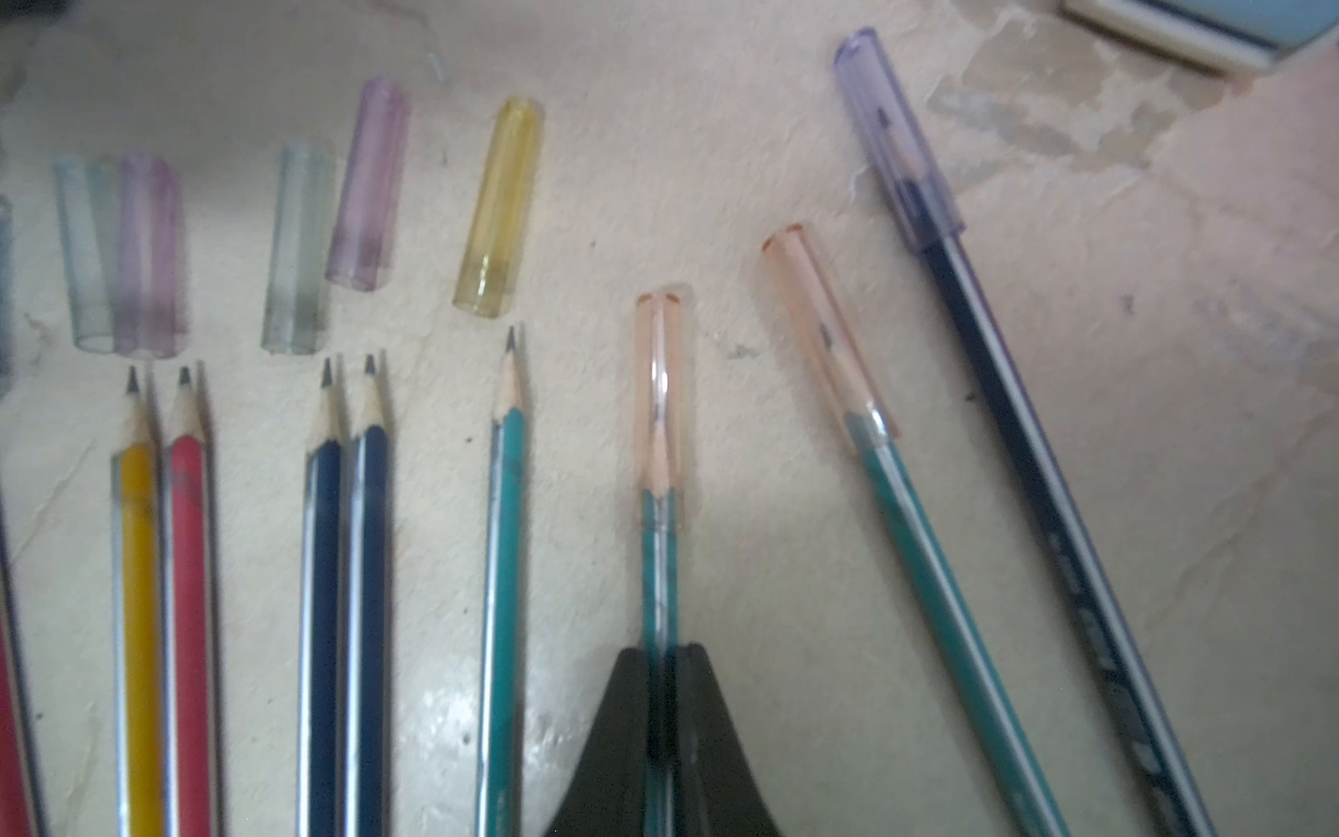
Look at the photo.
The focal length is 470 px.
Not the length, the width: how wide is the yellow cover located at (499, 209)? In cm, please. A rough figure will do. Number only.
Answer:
1
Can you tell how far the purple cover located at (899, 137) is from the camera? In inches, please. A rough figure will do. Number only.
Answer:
4
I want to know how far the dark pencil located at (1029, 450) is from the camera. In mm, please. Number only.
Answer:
95
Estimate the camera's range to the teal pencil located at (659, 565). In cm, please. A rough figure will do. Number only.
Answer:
10
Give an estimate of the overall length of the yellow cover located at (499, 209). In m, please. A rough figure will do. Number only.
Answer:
0.05
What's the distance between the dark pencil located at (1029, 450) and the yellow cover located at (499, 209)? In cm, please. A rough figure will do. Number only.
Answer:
12
